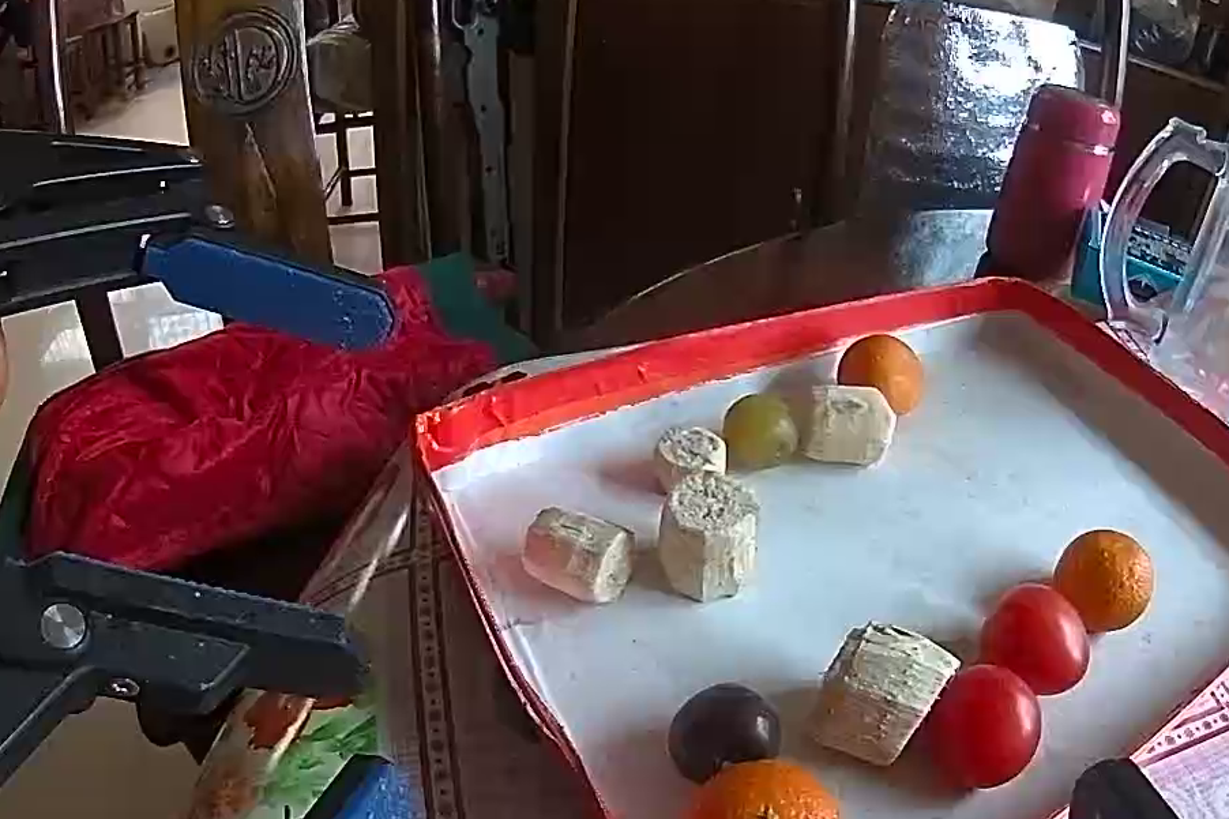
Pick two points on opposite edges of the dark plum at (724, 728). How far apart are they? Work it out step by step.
True span: about 2.8 cm
Endpoints: (668, 749), (774, 710)
Span in pixels = sqrt((774 - 668)^2 + (749 - 710)^2) = 113 px
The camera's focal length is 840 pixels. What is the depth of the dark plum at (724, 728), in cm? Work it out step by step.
Distance from the camera = focal length * true span / span in pixels = 840 * 2.8 / 113 = 20.8 cm
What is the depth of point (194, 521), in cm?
51.4
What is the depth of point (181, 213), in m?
0.14
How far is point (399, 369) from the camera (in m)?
0.64
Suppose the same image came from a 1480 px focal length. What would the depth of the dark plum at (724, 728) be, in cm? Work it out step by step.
Distance from the camera = focal length * true span / span in pixels = 1480 * 2.8 / 113 = 36.7 cm
